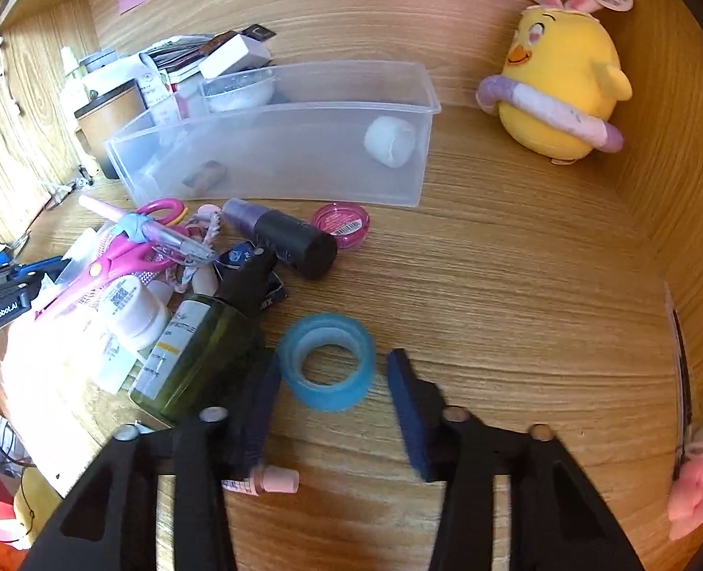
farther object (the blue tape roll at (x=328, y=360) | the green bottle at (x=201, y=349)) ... blue tape roll
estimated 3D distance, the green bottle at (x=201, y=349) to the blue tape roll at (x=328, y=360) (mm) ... 58
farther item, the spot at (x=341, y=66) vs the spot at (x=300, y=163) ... spot at (x=341, y=66)
